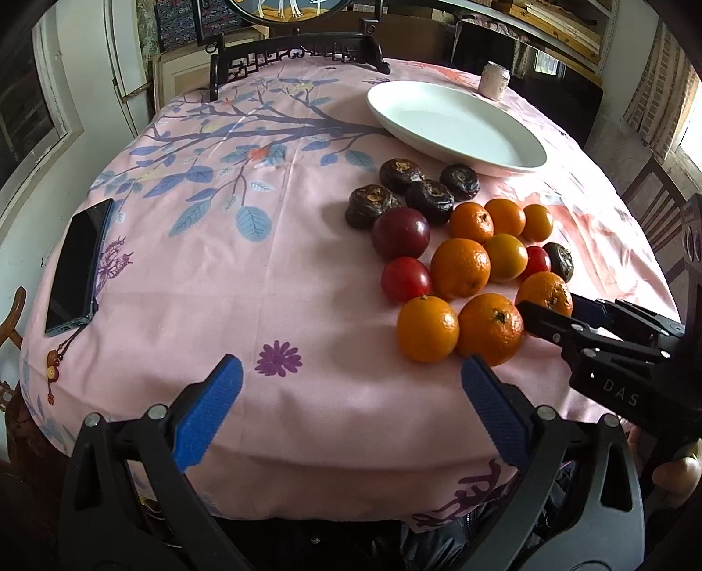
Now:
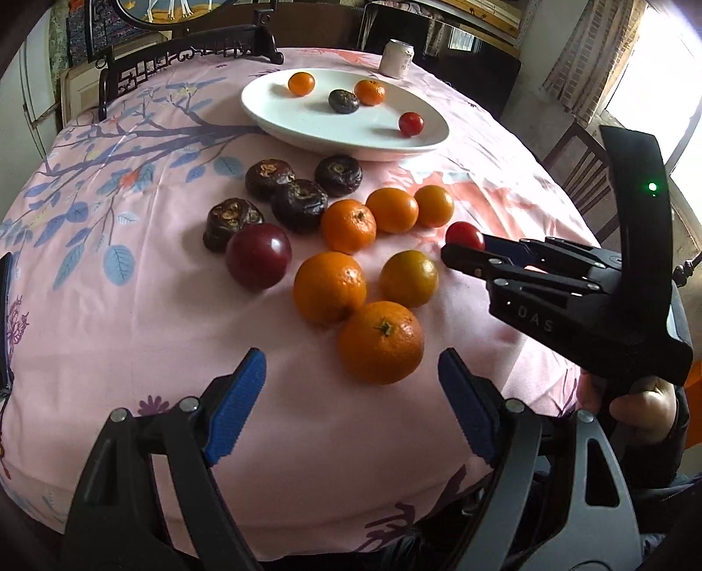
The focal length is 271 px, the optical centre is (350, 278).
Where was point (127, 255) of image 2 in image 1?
[263, 217]
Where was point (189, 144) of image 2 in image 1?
[317, 134]
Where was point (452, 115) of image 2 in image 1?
[545, 141]
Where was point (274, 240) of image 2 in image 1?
[419, 223]
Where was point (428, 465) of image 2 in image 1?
hidden
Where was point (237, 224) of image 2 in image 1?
[380, 206]
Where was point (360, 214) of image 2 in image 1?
[484, 215]
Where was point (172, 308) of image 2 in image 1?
[311, 267]
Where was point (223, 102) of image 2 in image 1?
[344, 101]
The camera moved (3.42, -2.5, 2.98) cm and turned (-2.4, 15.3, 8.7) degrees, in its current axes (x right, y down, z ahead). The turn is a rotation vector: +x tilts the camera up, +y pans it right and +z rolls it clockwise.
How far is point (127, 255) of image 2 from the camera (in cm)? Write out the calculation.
In image 1: (263, 217)
Lens distortion: too large to triangulate
Depth: about 14.7 cm
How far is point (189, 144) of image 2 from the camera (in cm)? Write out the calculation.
In image 1: (317, 134)
Lens distortion: too large to triangulate
Depth: about 22.2 cm
